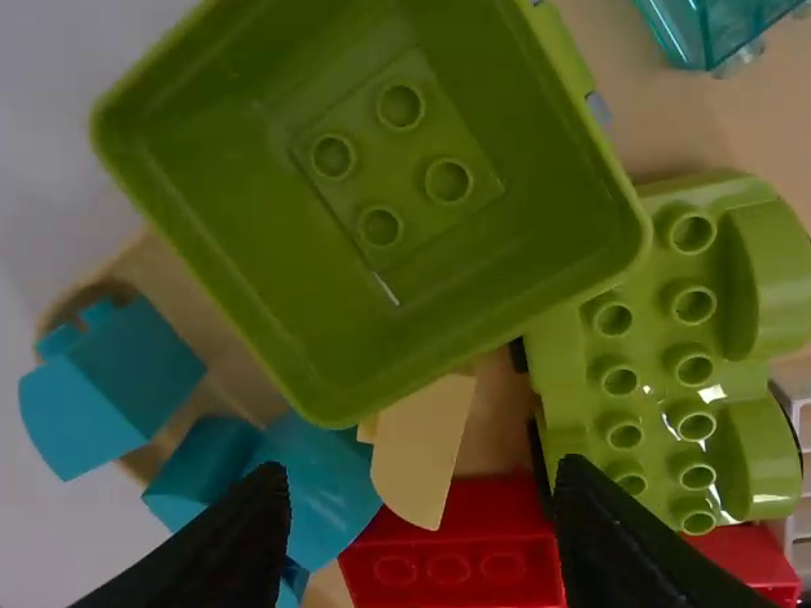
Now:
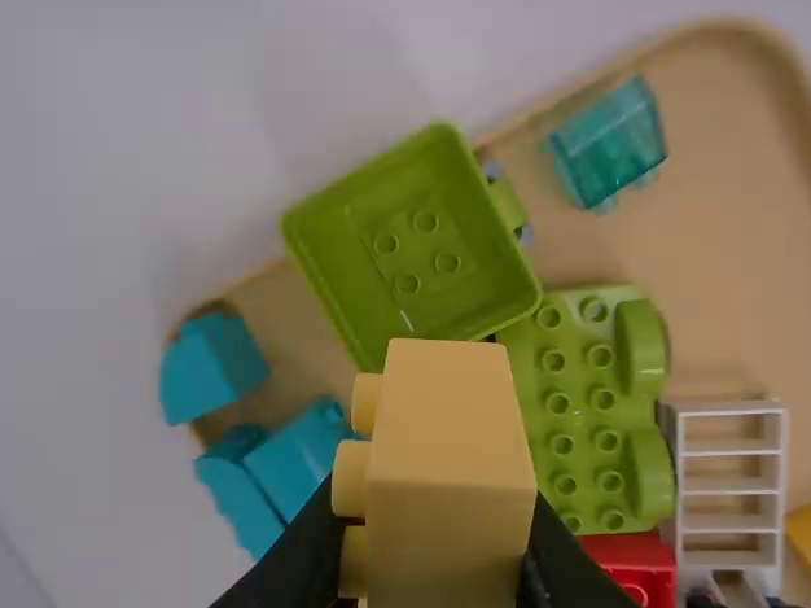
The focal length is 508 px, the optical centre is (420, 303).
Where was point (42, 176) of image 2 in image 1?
out of view
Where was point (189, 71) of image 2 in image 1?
out of view
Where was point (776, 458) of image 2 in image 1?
out of view
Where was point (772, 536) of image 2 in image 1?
out of view
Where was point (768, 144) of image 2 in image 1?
out of view
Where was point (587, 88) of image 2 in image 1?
out of view
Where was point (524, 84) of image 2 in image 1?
out of view
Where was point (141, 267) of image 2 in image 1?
out of view
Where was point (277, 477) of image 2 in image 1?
hidden
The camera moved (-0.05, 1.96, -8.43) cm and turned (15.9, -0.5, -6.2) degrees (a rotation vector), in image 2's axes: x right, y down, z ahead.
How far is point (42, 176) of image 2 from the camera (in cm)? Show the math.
Match in image 1: out of view, so can't triangulate
Depth ~ 23.4 cm
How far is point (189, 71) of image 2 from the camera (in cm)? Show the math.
Match in image 1: out of view, so can't triangulate
Depth ~ 21.6 cm
